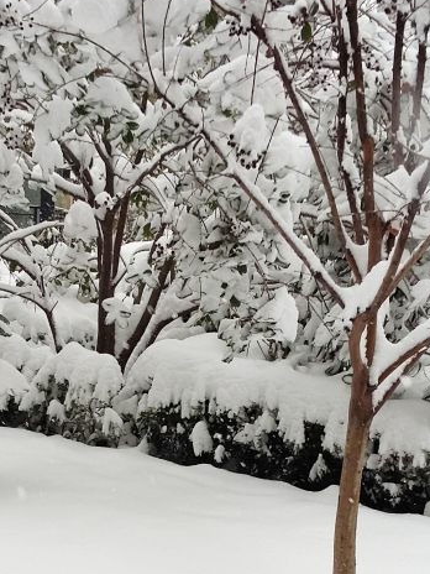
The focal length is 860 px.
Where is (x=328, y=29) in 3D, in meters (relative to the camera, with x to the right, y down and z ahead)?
(0.54, -1.23, 4.45)

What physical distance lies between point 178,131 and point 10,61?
94cm

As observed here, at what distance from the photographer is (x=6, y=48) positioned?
3.54m

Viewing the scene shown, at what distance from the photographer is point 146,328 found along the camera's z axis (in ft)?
18.2

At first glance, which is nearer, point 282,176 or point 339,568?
point 339,568

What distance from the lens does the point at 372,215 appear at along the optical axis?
9.75 ft

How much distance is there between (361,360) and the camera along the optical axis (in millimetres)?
2992

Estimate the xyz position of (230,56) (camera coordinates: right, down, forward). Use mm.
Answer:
(61, -1043, 4149)

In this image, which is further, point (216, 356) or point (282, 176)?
point (216, 356)

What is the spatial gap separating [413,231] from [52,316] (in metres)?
2.75

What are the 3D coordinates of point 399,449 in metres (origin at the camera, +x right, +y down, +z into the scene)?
(0.92, 0.81, 4.32)

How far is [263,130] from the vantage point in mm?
3320

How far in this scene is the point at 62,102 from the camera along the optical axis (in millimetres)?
3730

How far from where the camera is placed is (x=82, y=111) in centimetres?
390

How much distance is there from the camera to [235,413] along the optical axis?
478 cm

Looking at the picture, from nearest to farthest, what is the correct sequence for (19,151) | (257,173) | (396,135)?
(396,135) → (257,173) → (19,151)

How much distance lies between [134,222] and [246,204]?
2372mm

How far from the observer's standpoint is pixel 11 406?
5.46 metres

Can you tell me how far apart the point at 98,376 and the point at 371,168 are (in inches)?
104

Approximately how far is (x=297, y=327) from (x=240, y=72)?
1658 mm

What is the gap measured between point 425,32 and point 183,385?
2739mm

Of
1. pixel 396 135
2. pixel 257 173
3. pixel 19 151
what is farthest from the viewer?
pixel 19 151
